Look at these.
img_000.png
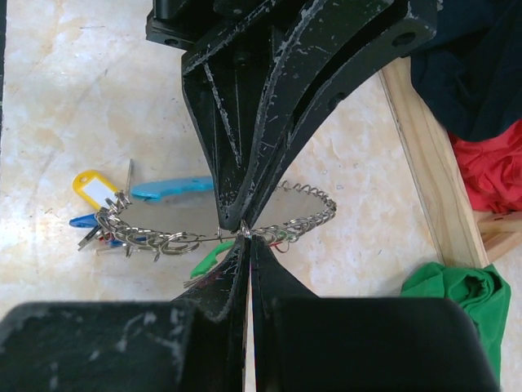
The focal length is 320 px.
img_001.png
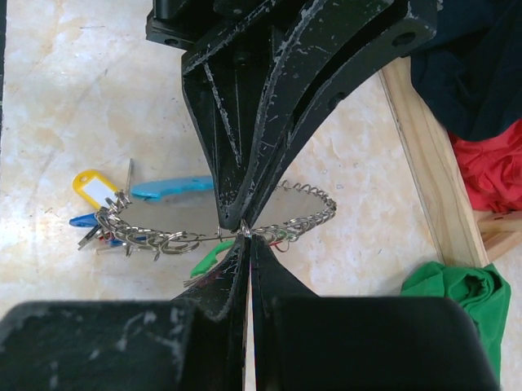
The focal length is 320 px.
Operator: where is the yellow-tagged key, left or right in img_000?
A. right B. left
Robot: B.
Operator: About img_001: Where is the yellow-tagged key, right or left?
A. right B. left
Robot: B.
